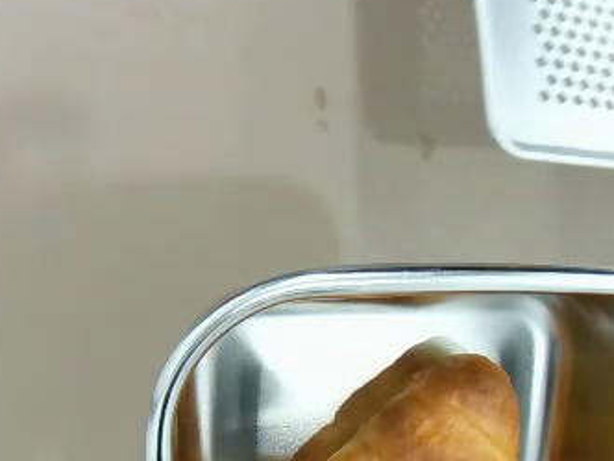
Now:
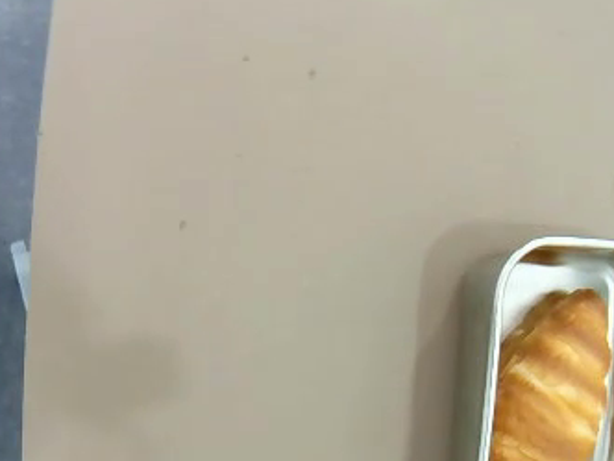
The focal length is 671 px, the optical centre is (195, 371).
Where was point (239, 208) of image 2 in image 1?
out of view
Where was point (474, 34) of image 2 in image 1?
out of view
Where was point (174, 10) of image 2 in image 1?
out of view
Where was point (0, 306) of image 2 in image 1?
out of view
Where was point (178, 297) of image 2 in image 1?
out of view
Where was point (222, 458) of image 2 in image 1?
out of view
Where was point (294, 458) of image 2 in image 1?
out of view
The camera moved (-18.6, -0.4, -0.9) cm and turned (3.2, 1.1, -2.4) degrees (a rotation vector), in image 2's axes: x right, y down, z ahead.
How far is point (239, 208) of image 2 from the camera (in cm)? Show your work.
Match in image 1: out of view, so can't triangulate
Depth ≈ 31.7 cm
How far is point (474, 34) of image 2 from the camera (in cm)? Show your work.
Match in image 1: out of view, so can't triangulate
Depth ≈ 30.4 cm
